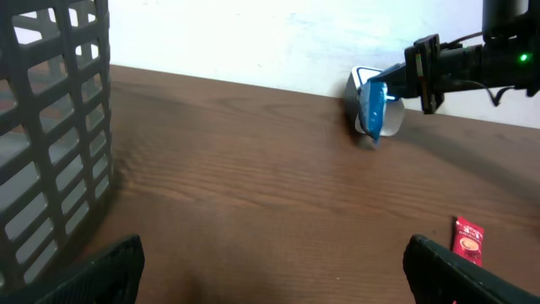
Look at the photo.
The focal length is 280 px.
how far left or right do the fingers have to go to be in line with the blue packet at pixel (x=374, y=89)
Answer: Best guess: 15.6 cm right.
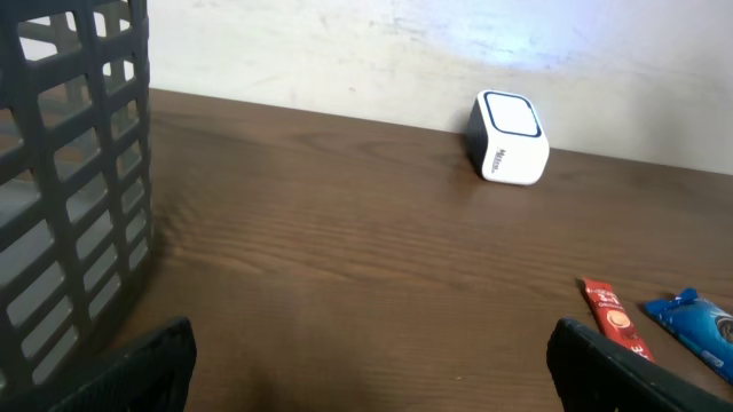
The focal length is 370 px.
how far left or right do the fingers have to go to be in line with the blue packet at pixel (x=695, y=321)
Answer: Best guess: 27.7 cm right.
